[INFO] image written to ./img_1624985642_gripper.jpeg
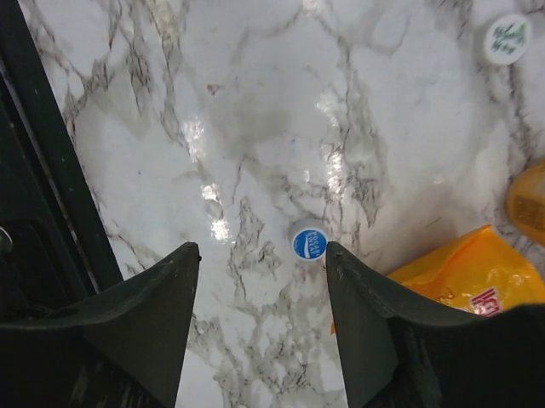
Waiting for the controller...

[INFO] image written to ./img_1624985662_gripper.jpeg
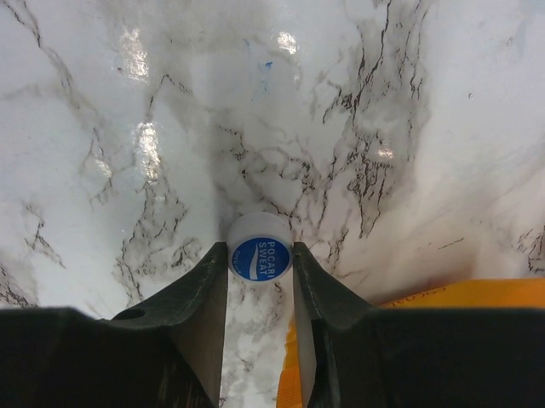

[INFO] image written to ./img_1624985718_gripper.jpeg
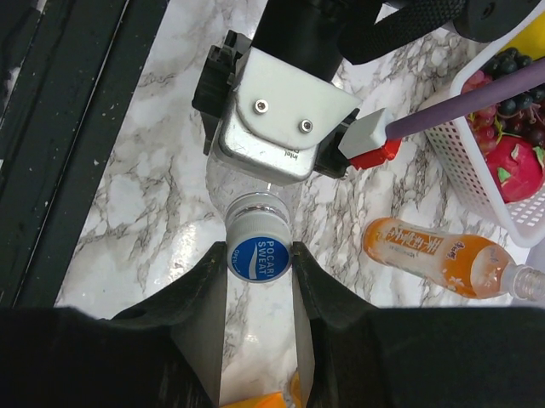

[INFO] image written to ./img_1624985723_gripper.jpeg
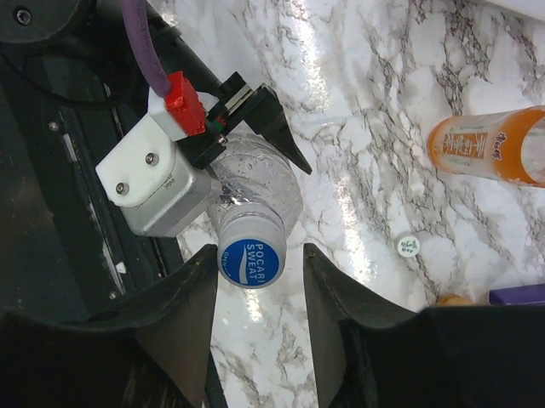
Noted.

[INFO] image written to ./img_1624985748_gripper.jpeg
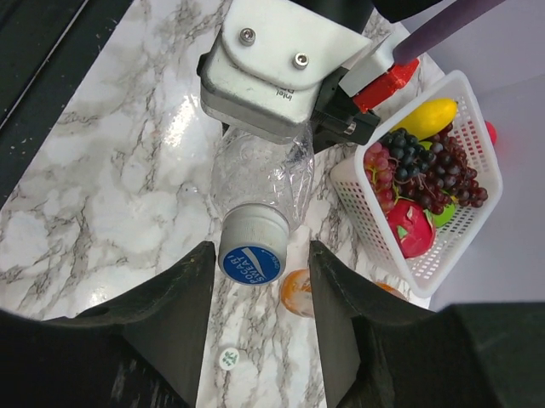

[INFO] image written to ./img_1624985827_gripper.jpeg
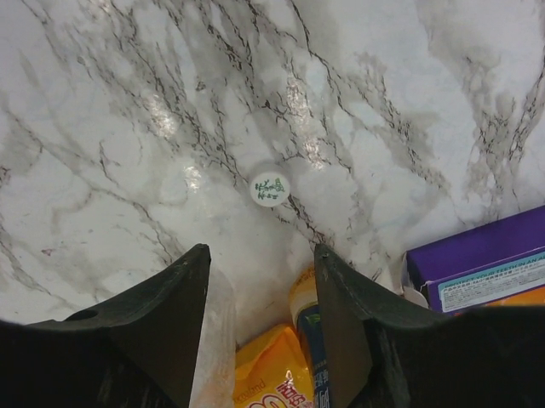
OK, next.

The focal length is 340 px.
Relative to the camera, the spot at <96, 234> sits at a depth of 10.2in.
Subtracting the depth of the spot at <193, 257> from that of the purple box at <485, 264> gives 5.1in.
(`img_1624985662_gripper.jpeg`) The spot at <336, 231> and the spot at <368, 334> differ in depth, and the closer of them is the spot at <368, 334>.
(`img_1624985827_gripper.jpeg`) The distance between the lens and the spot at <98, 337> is 2.2in.
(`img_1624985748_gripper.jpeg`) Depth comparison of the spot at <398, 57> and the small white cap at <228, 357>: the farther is the small white cap at <228, 357>.
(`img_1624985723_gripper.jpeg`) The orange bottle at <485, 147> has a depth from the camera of 10.7in.
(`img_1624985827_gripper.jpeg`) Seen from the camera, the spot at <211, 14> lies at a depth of 7.4in.
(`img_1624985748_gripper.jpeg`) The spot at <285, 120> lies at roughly 4.7in from the camera.
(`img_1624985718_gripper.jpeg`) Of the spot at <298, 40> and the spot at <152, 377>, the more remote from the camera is the spot at <298, 40>.
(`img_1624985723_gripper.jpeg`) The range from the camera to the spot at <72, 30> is 5.4in.
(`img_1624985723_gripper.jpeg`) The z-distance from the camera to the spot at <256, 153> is 7.4in.
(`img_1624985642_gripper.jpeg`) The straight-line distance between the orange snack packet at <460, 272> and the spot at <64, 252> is 11.6in.
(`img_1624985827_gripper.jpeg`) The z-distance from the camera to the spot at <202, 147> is 9.0in.
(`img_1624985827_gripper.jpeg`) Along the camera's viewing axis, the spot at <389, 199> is 10.3in out.
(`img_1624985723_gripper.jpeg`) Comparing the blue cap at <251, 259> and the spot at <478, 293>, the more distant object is the spot at <478, 293>.
